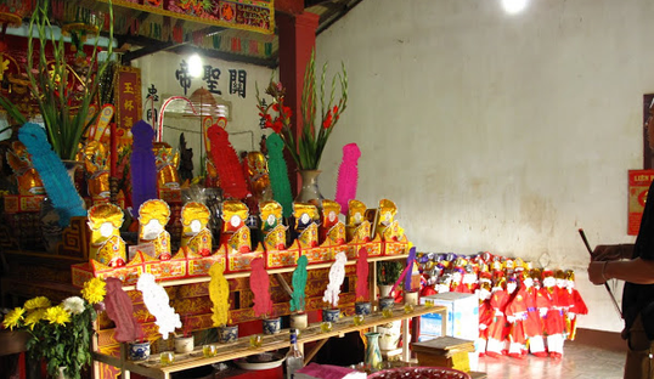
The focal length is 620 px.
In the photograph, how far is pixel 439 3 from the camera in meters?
7.71

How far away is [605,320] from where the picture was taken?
600cm

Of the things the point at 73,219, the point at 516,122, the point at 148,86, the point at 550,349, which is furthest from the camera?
the point at 148,86

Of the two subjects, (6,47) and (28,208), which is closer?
(28,208)

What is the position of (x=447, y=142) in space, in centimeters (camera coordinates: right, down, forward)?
(149, -58, 759)

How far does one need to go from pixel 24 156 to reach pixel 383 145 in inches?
224

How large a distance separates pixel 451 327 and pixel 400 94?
14.6 feet

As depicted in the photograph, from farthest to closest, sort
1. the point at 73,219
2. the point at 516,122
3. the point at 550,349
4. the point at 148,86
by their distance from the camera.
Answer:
the point at 148,86, the point at 516,122, the point at 550,349, the point at 73,219

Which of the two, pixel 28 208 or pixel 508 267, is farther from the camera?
pixel 508 267

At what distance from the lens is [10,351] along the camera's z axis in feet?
9.28

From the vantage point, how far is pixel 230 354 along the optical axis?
2.81 metres

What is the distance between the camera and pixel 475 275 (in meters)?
5.97

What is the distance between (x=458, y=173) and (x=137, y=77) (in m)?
4.36

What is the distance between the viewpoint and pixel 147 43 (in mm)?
8641

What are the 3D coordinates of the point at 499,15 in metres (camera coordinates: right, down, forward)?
(1.98, -2.00, 7.08)

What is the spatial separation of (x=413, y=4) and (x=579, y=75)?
2549mm

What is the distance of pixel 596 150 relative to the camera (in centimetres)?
620

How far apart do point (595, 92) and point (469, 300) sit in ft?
9.98

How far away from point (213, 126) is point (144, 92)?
609cm

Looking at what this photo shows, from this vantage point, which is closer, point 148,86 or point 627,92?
point 627,92

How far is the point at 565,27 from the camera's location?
21.1 ft

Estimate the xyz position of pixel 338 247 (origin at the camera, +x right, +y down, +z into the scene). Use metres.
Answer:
(0.07, 0.35, 3.73)

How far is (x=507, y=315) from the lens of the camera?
560cm
